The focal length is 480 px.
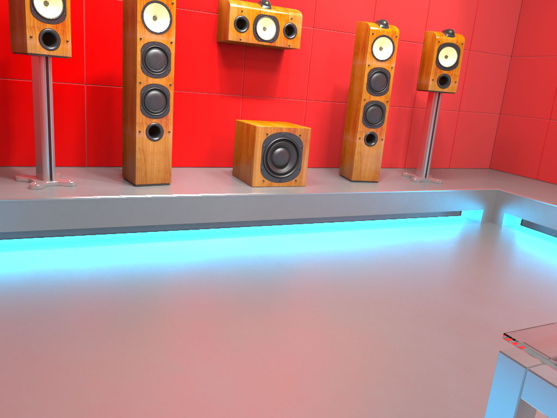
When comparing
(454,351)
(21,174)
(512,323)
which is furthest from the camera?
(21,174)

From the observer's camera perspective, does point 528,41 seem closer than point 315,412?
No

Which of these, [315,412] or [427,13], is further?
[427,13]

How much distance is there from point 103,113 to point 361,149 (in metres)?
1.66

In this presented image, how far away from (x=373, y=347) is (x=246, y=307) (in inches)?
20.1

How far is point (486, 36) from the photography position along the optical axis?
4072mm

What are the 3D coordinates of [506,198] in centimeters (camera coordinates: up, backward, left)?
(7, -341, -161)

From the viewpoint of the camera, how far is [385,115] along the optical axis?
320 centimetres

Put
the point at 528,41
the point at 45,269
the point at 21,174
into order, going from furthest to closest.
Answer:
the point at 528,41 → the point at 21,174 → the point at 45,269

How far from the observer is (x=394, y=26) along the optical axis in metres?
3.10

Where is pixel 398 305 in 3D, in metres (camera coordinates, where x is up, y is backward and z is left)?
(-0.40, -2.03, -0.50)

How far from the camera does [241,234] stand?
9.07ft

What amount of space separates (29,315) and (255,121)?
182 centimetres

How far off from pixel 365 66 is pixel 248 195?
1.18m

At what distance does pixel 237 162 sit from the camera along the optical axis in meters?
3.05

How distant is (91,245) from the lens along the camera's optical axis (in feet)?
7.88

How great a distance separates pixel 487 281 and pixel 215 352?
148 centimetres

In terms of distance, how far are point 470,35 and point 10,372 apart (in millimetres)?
4009

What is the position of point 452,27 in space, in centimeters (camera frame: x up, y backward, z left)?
(147, -390, -141)

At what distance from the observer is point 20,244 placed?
2.33 m

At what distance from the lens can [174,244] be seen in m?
2.52

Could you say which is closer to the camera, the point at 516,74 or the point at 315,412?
the point at 315,412

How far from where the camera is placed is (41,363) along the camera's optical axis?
56.0 inches
